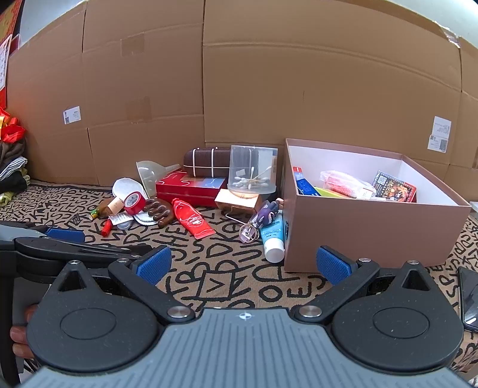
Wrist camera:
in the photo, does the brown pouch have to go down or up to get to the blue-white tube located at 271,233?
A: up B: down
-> B
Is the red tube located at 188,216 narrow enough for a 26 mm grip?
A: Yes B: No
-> B
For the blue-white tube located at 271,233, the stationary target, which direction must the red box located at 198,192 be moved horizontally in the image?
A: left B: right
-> B
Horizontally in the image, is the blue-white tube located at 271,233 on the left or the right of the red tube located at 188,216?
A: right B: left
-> A
